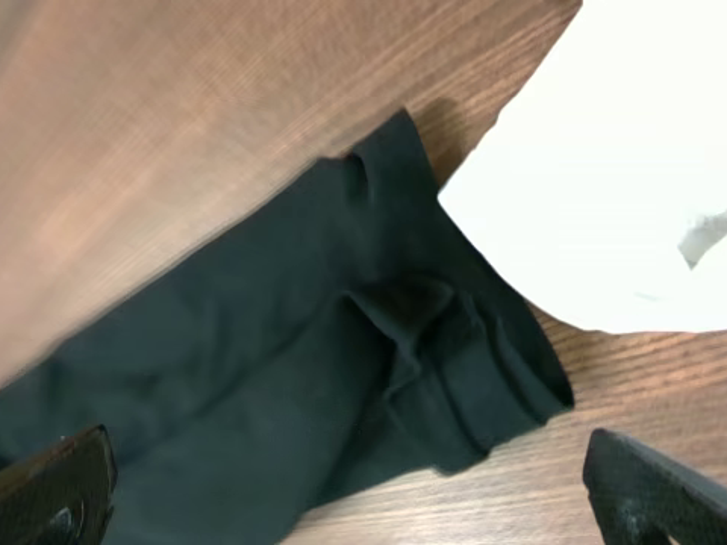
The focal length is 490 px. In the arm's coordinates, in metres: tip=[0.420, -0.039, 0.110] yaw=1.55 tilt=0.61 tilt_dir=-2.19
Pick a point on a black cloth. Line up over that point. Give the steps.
Black cloth: at (359, 361)
Going straight down, the gripper lands at: (487, 351)
Offset right in the picture ≈ -0.051 m
Offset up in the picture ≈ -0.011 m
Picture right, in the arm's axes = (cos(yaw), sin(yaw)) = (cos(1.55), sin(1.55)) = (0.021, 1.000)
Picture up, in the arm's axes = (-sin(yaw), cos(yaw)) = (-1.000, 0.021)
Move = offset right × picture right + offset up × picture up = -0.051 × (0.021, 1.000) + (-0.011) × (-1.000, 0.021) = (0.010, -0.051) m
New position = tip + move = (0.420, -0.039) + (0.010, -0.051) = (0.430, -0.090) m
Distance to move = √(0.010² + (-0.051)²) = 0.052 m
Lined up before the move (within 0.02 m)? 0.052 ≥ 0.02, so no
